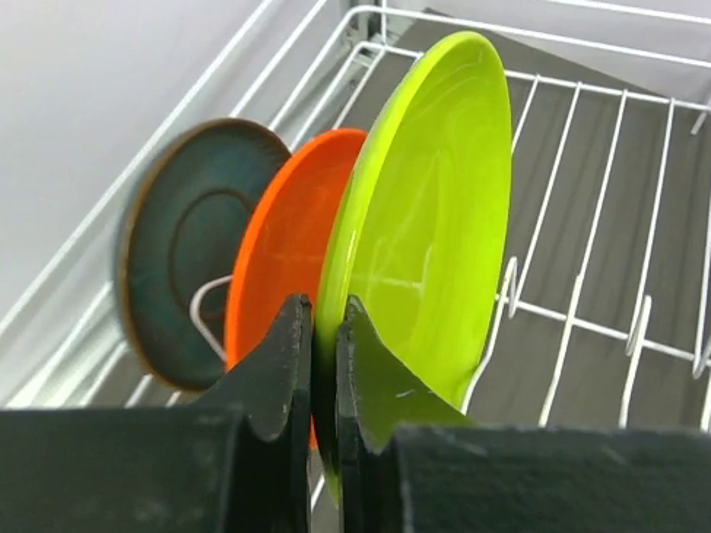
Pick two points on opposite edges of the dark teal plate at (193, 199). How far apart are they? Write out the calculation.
True span: about 12.1 cm
Edges: (150, 369), (226, 118)
Span in pixels = sqrt((226 - 150)^2 + (369 - 118)^2) = 262 px
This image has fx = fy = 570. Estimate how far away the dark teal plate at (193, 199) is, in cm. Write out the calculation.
Depth = focal length * true span / span in pixels = 570 * 12.1 / 262 = 26.3 cm
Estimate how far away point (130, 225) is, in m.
0.237
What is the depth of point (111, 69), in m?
0.327
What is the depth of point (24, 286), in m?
0.345
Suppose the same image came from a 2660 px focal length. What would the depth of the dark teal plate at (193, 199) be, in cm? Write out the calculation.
Depth = focal length * true span / span in pixels = 2660 * 12.1 / 262 = 122.8 cm
